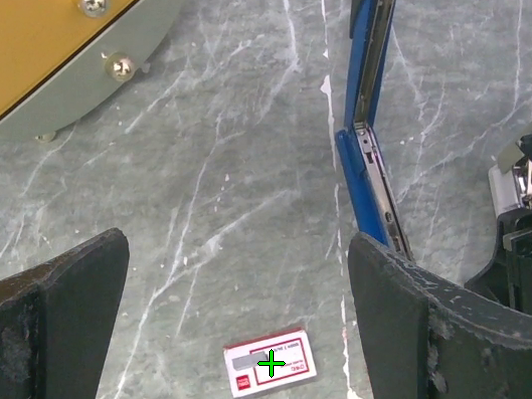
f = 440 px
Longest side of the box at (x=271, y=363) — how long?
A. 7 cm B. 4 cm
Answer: A. 7 cm
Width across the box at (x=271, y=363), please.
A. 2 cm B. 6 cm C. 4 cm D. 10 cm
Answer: C. 4 cm
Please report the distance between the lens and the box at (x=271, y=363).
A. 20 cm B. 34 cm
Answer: B. 34 cm
